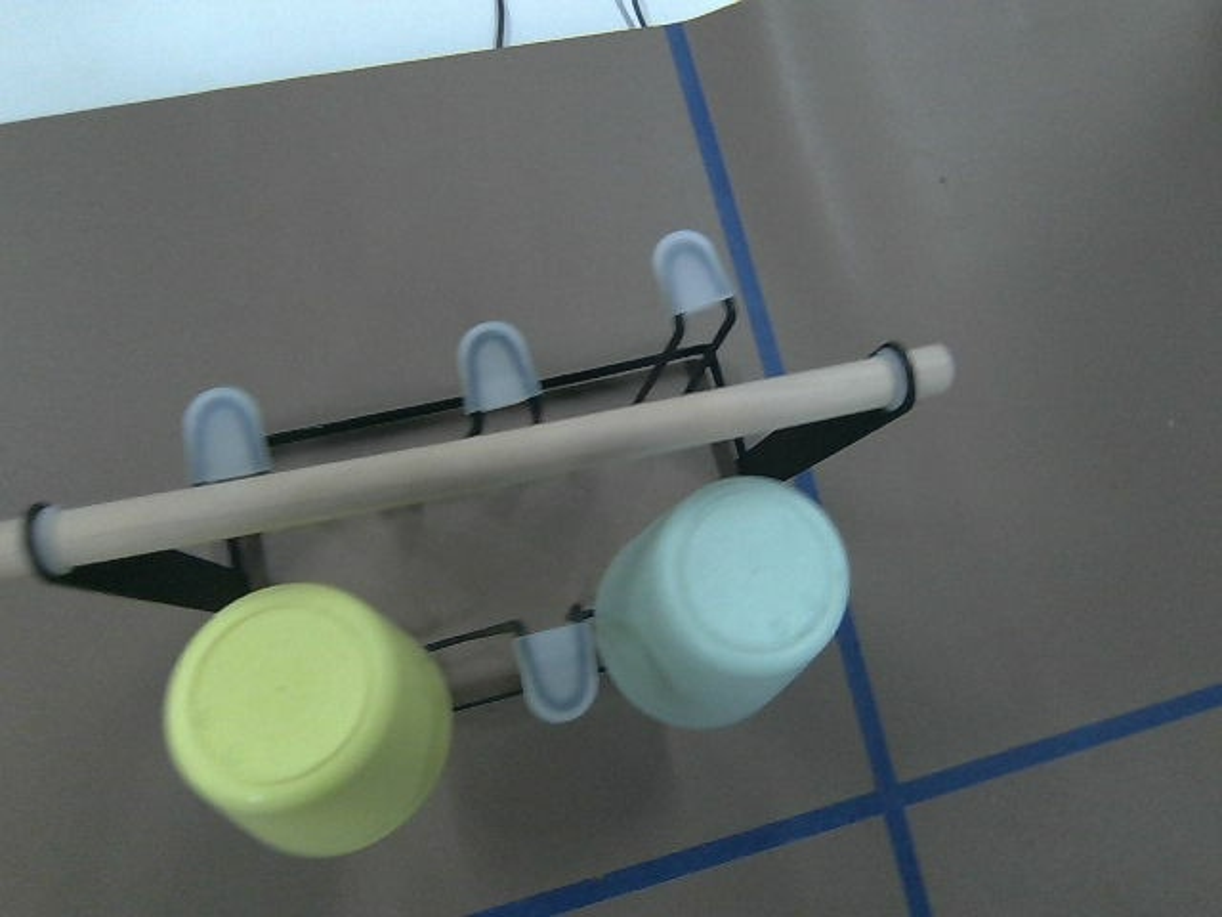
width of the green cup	0.059 m.
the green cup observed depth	0.251 m.
